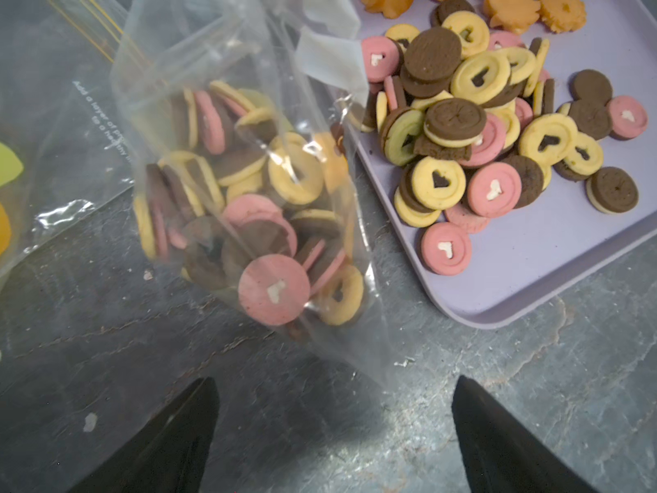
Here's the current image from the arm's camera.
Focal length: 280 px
The lavender tray @ (573, 264) sits 17 cm from the gripper's fingertips.
